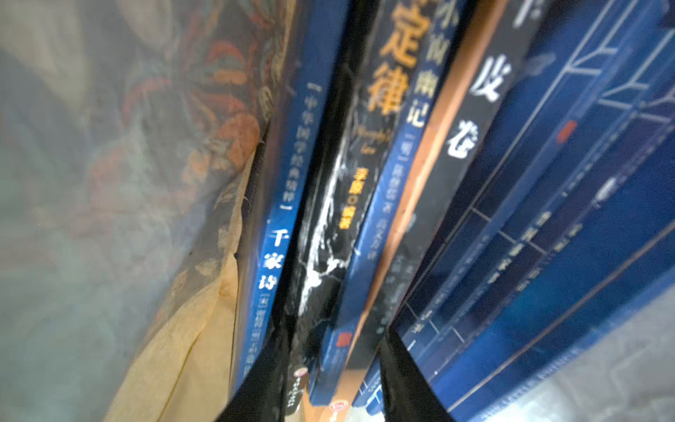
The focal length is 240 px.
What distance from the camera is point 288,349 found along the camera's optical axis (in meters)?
0.087

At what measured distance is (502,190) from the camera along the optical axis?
0.072 m

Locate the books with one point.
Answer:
(364, 174)

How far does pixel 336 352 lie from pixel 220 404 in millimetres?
128

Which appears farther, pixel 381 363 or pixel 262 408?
pixel 381 363

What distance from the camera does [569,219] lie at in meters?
0.069

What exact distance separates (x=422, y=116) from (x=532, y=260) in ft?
0.201

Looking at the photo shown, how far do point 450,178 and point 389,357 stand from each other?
2.28 inches

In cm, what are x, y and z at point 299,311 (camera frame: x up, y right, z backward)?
(-3.2, -1.2, -7.6)

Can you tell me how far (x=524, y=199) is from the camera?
0.072 m

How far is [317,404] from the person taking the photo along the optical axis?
0.096m

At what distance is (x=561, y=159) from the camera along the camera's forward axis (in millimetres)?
65

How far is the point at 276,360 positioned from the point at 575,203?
99 millimetres

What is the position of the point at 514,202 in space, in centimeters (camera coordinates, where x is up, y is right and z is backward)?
(0.1, 5.4, -7.1)

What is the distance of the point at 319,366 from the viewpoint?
0.088 meters

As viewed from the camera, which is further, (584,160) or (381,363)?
(381,363)

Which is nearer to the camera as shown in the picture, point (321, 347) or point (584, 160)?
point (584, 160)

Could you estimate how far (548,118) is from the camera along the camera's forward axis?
63 mm
